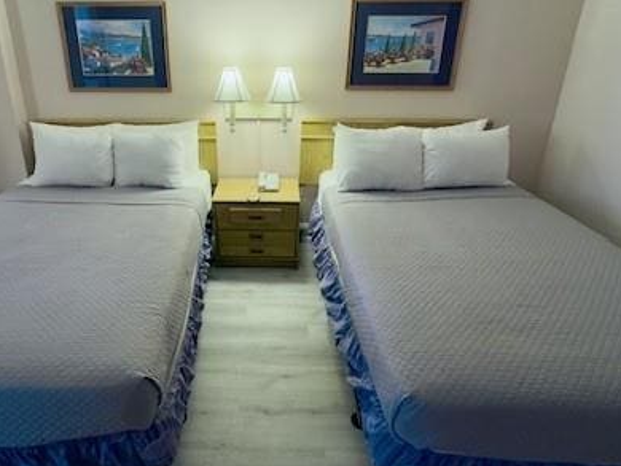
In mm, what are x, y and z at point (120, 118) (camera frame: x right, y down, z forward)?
(-1355, -813, 2389)

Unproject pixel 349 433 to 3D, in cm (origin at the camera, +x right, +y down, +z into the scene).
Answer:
(12, 77, 168)

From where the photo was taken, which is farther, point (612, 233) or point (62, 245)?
point (612, 233)

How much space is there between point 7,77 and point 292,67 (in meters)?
1.85

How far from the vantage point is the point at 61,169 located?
6.75 ft

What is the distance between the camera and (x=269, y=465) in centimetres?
152

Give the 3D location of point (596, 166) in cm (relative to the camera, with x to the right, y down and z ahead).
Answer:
(165, -44, 253)

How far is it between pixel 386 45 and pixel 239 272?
1.76 meters

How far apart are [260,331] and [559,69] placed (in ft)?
8.26

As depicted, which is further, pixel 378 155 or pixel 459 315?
pixel 378 155

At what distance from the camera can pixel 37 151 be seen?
6.81ft

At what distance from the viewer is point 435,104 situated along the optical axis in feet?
8.65

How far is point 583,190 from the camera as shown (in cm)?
265

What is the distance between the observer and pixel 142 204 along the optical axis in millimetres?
1968

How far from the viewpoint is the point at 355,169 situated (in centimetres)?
229

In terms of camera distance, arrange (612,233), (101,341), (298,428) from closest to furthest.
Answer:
(101,341), (298,428), (612,233)

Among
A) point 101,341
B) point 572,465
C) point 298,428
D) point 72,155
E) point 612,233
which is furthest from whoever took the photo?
point 612,233

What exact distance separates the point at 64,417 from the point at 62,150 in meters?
1.64

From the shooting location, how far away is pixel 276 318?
7.11ft

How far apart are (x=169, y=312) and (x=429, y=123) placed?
84.0 inches

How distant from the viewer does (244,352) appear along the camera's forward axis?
1939mm

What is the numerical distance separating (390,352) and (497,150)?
168 cm

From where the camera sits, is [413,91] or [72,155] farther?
[413,91]
